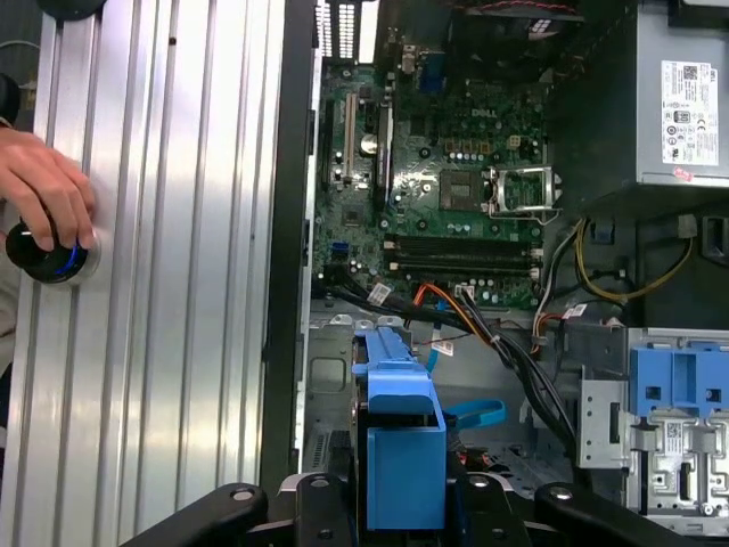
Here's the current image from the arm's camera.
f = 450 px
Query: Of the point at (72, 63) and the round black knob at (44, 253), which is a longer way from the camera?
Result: the point at (72, 63)
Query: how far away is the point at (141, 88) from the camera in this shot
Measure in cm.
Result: 47.9 cm
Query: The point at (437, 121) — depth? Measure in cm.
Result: 46.8 cm
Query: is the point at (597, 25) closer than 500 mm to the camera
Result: yep
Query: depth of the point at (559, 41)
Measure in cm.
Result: 36.6 cm
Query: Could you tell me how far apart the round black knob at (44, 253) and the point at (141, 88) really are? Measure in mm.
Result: 200 mm
